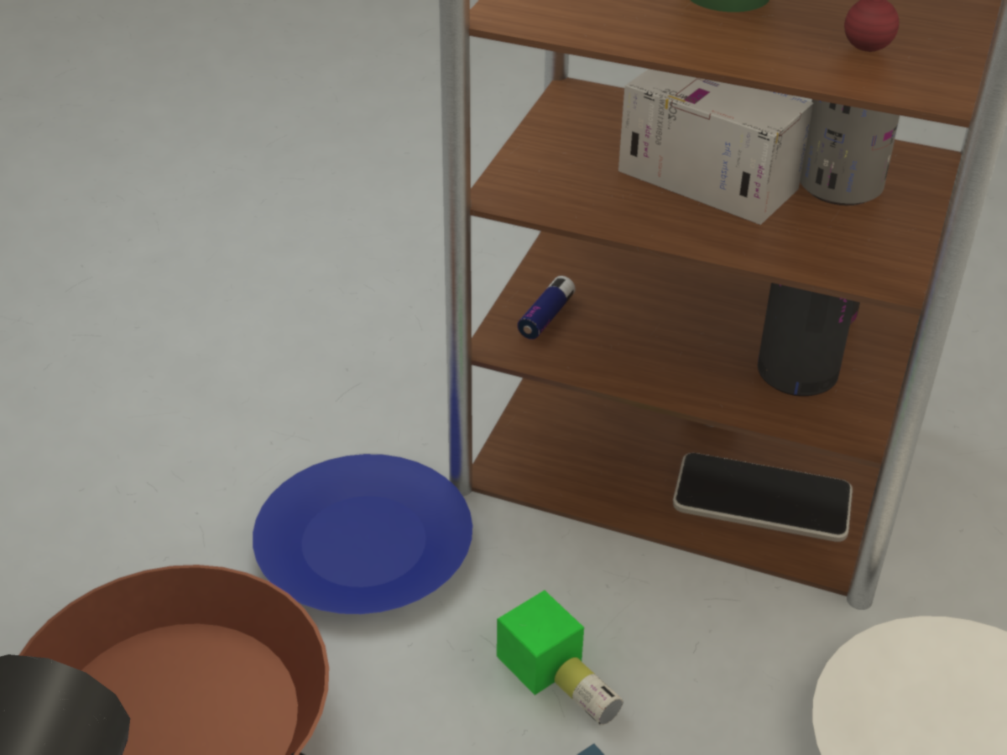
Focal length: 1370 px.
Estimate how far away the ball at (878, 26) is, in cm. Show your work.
Physical size ≈ 3.4 cm
Edges: (844, 26), (898, 26)
Size in the image = 898 − 844 = 54 px
Distance from the camera = focal length × physical size / size in the image = 1370 × 3.4 / 54 = 86.3 cm
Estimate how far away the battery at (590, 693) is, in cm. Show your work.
Physical size ≈ 5.4 cm
Edges: (562, 666), (615, 716)
Size in the image = √((615 − 562)² + (716 − 666)²) = 73 px
Distance from the camera = focal length × physical size / size in the image = 1370 × 5.4 / 73 = 101.3 cm
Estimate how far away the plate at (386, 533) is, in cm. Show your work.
Physical size ≈ 18.7 cm
Edges: (253, 533), (472, 533)
Size in the image = 472 − 253 = 219 px
Distance from the camera = focal length × physical size / size in the image = 1370 × 18.7 / 219 = 117.0 cm
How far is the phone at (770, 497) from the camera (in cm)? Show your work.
Physical size ≈ 15.1 cm
Edges: (678, 480), (849, 512)
Size in the image = √((849 − 678)² + (512 − 480)²) = 174 px
Distance from the camera = focal length × physical size / size in the image = 1370 × 15.1 / 174 = 118.9 cm
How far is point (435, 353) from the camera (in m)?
1.383
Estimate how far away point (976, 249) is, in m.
1.534
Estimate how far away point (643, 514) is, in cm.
120.5
